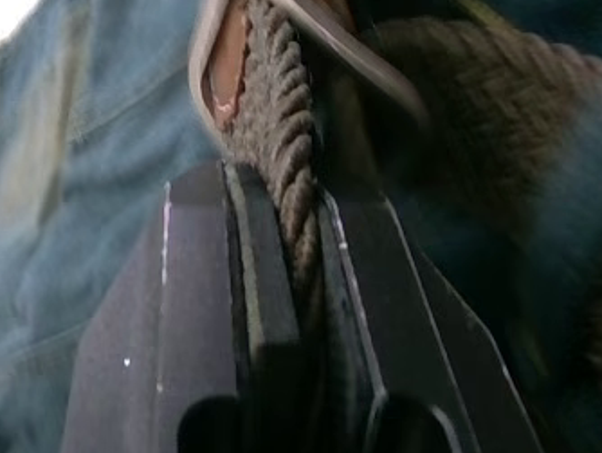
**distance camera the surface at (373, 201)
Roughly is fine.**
7 cm.

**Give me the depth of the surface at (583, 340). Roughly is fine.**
8 cm.

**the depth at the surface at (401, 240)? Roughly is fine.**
7 cm.

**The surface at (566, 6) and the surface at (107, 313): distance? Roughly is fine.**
8 cm.

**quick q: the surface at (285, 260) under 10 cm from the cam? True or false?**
True.

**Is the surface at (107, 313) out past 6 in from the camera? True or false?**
False.

